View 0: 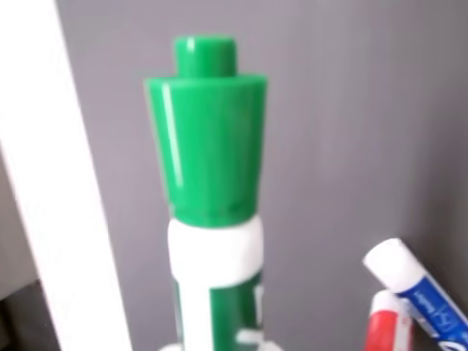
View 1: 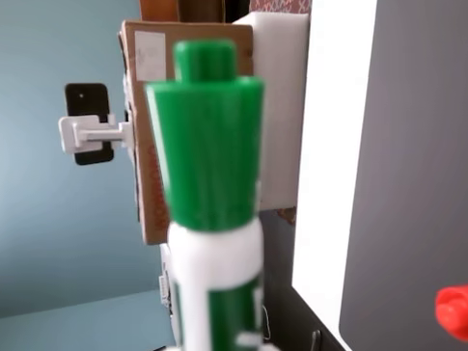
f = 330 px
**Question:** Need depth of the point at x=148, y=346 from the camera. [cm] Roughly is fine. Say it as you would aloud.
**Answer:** Two hundred ninety-seven centimetres.

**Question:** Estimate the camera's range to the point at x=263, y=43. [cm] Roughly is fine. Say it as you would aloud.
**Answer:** Sixty-six centimetres.

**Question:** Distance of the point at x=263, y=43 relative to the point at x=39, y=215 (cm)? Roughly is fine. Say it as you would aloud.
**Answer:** Three hundred five centimetres.

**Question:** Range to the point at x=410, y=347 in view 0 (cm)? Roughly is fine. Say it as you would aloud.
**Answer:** Thirteen centimetres.

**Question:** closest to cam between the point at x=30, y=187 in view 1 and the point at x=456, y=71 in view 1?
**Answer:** The point at x=456, y=71 in view 1.

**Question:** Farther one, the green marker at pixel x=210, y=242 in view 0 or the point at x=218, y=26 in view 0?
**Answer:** The point at x=218, y=26 in view 0.

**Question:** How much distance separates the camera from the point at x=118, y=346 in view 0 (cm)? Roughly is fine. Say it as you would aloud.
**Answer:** Thirty-one centimetres.

